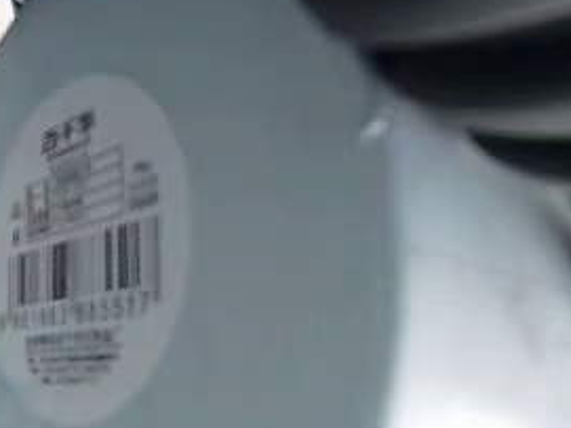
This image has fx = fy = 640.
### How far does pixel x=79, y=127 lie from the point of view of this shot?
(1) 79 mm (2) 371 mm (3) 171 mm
1

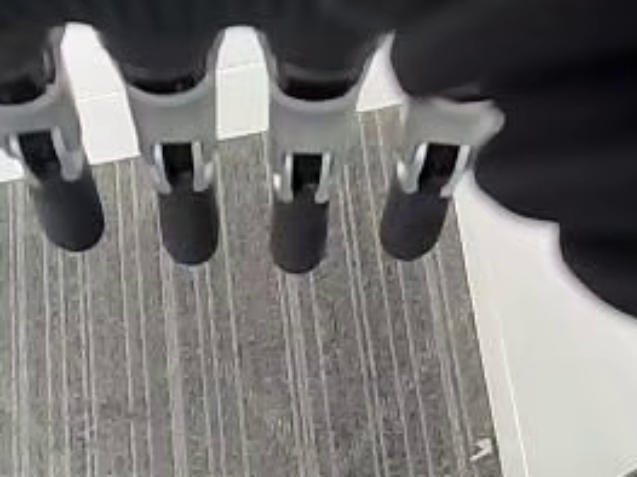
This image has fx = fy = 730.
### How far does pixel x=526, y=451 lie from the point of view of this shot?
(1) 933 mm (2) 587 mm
2

